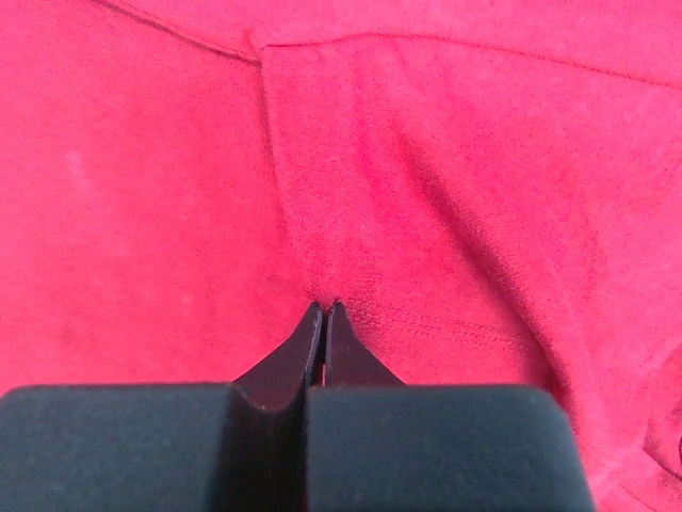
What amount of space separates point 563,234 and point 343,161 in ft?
0.297

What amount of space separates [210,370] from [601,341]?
16.2 cm

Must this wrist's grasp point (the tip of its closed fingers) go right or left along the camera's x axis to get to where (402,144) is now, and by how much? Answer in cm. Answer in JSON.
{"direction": "right", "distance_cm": 2.7}

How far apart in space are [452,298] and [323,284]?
51mm

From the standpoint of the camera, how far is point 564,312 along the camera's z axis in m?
0.165

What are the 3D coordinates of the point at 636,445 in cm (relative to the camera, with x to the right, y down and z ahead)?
(13.1, 8.4, 18.5)

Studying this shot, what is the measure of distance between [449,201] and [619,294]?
0.284ft

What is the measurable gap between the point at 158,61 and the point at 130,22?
14 mm

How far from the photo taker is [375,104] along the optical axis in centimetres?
14.4

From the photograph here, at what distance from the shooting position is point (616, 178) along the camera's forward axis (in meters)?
0.159

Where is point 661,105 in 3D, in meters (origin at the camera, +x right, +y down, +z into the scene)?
(0.117, -0.056, 0.152)

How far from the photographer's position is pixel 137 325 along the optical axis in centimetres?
15.9

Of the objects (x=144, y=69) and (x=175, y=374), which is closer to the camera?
(x=144, y=69)

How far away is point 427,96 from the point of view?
14.6cm

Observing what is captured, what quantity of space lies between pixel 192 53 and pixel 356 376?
118mm

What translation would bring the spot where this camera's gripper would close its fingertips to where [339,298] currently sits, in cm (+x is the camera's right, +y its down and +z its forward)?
(0.4, -0.5, 0.9)

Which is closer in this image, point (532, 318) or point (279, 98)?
point (279, 98)

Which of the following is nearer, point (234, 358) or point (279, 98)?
point (279, 98)

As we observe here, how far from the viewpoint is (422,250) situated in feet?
0.516

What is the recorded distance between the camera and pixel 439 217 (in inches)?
6.05

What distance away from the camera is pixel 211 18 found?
132mm

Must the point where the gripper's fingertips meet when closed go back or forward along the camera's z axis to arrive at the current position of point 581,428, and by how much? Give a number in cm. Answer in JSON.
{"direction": "forward", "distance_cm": 2.7}

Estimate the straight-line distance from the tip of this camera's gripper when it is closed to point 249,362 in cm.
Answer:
4.2

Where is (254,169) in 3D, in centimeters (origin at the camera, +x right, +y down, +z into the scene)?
(-3.2, -3.1, 14.8)

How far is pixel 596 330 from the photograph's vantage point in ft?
0.567
